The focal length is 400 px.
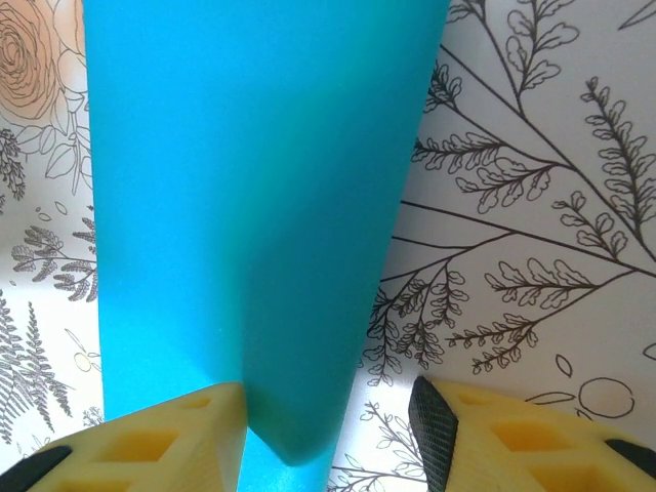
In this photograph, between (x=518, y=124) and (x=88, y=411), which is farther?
(x=88, y=411)

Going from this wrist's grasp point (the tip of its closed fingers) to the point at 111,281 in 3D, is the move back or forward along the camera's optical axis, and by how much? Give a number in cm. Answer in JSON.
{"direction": "forward", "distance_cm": 2.9}

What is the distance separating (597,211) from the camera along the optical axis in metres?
0.07

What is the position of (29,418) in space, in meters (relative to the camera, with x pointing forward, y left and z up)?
(0.175, 0.133, -0.076)

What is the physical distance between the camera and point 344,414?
0.338 feet

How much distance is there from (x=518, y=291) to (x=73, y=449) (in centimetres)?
8.1

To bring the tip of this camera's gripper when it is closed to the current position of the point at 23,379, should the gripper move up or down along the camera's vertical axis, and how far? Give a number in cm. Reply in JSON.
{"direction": "down", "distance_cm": 2.1}

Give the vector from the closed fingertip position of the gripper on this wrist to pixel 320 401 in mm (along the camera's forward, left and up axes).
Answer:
(2, 4, -1)

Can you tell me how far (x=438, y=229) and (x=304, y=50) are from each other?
43mm

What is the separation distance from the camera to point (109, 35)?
3.85 inches

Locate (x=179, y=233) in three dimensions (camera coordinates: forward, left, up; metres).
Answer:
(0.103, 0.039, 0.003)

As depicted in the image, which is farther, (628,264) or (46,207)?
(46,207)

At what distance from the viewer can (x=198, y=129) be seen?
0.302ft

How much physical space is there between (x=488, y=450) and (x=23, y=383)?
191 millimetres

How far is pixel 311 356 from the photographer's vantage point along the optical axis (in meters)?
0.09

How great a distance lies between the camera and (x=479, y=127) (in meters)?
0.07

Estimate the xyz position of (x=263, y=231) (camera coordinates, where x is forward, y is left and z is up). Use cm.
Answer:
(9.0, 1.5, 0.3)

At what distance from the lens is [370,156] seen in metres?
0.08

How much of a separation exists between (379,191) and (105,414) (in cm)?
13.6

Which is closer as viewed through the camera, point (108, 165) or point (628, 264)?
point (628, 264)

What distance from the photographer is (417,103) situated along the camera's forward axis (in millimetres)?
72

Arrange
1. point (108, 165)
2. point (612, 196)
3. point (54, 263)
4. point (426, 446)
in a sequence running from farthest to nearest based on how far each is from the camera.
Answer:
point (54, 263) → point (108, 165) → point (426, 446) → point (612, 196)

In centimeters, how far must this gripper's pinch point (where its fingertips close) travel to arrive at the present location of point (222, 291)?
3.8

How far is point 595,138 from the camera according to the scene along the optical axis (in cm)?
6.6

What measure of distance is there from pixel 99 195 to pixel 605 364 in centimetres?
13.1

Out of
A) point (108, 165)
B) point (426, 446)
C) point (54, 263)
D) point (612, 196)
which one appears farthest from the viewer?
point (54, 263)
